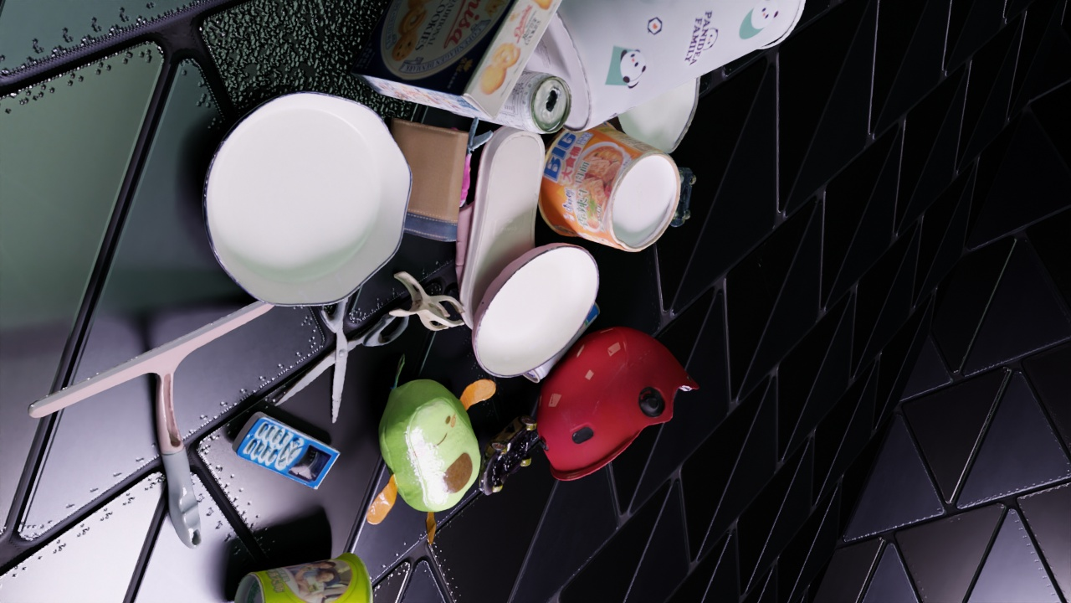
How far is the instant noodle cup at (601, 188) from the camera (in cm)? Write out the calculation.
Edge pixels: (540, 188), (681, 188)
True size ≈ 16.9 cm
Apparent size = 681 − 540 = 141 px
Focal length ≈ 770 px
Distance = focal length × true size ÷ apparent size = 770 × 16.9 ÷ 141 = 92.3 cm
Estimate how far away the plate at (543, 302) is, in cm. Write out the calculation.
Edge pixels: (588, 252), (481, 369)
True size ≈ 19.6 cm
Apparent size = √((588 − 481)² + (369 − 252)²) = 159 px
Distance = focal length × true size ÷ apparent size = 770 × 19.6 ÷ 159 = 94.9 cm
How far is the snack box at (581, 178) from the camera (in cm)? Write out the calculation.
Edge pixels: (604, 123), (604, 245)
True size ≈ 15.6 cm
Apparent size = 245 − 123 = 122 px
Distance = focal length × true size ÷ apparent size = 770 × 15.6 ÷ 122 = 98.5 cm
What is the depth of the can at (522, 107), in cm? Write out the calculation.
Edge pixels: (456, 114), (570, 95)
True size ≈ 11.9 cm
Apparent size = √((570 − 456)² + (114 − 95)²) = 116 px
Distance = focal length × true size ÷ apparent size = 770 × 11.9 ÷ 116 = 79.0 cm
